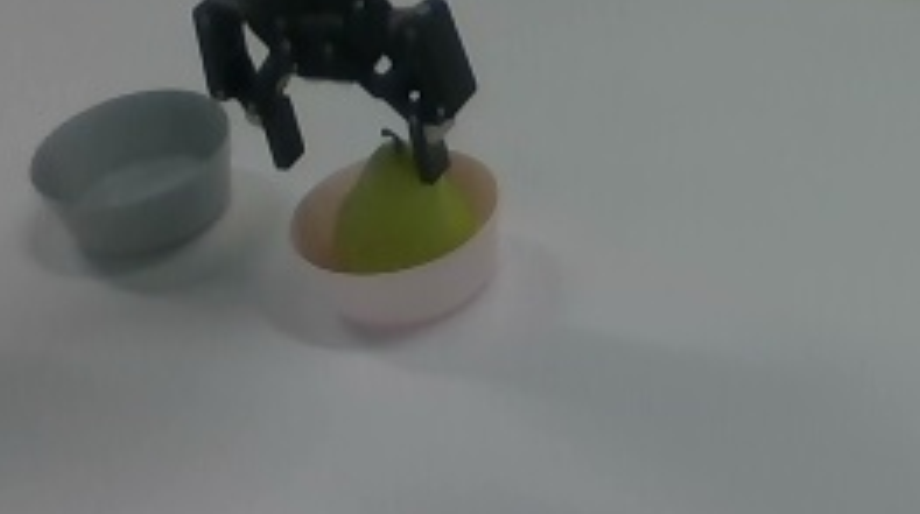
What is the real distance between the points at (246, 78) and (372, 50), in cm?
9.7
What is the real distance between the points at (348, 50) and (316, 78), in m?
0.04
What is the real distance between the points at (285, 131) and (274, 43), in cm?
7.6
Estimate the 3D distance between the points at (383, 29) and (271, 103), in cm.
10.2
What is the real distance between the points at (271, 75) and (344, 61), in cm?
5.1
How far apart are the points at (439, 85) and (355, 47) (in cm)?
4.9
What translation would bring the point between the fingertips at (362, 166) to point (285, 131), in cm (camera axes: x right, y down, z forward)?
-4.3, -1.9, 0.6
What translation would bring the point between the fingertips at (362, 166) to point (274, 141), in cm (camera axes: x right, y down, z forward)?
-4.7, -1.3, -0.1
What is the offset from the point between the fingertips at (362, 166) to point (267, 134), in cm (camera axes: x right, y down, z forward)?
-5.1, -1.7, -0.2
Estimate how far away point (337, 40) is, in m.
1.09
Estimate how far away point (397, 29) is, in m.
1.09
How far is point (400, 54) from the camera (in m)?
1.12
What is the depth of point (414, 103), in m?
1.10
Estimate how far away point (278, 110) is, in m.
1.16
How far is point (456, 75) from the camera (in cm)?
110.6
